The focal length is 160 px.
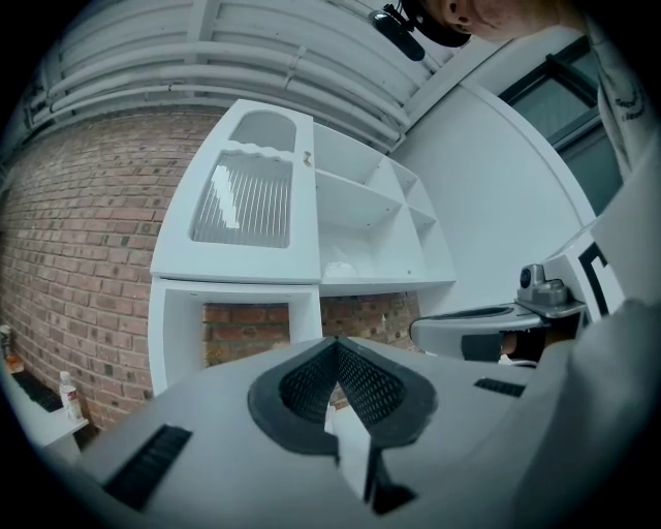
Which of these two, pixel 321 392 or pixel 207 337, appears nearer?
pixel 321 392

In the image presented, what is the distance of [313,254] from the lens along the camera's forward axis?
0.961 feet

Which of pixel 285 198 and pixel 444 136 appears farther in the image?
pixel 444 136

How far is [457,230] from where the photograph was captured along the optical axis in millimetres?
831

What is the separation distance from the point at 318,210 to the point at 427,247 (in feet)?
1.85

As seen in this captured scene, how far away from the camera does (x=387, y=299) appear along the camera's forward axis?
29.99 inches

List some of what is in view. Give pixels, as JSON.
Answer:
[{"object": "ribbed glass pane", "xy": [243, 201]}, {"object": "panel", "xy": [497, 196]}]

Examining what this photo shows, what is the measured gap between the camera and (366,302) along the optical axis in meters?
0.69

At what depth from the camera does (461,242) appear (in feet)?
2.65

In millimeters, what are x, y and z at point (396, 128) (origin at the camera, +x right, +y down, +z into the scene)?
(532, -1129, 1015)

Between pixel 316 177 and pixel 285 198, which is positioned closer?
pixel 285 198

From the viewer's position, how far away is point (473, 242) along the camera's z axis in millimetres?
739

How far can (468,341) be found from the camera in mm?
76

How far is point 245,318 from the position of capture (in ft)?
1.49

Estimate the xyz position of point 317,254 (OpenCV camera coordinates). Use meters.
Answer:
(-0.029, -0.016, 0.297)

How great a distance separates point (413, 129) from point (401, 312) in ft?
5.18

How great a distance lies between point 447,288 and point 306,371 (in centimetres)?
81.0

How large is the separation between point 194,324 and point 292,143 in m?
0.54
